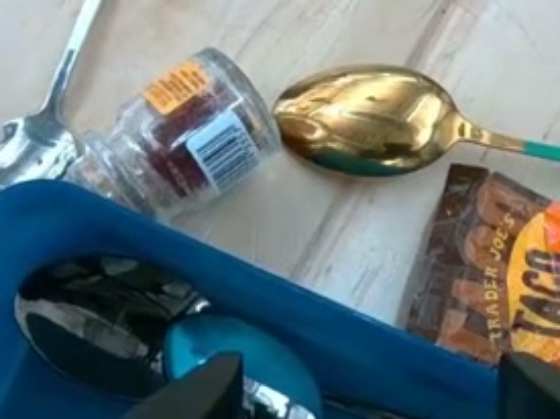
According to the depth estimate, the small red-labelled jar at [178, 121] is 8 inches from the camera.
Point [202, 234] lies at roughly 9 inches from the camera.
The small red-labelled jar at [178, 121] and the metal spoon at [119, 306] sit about 2 inches from each other.
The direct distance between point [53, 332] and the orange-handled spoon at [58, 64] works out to 4 inches.
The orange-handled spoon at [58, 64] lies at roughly 9 inches from the camera.
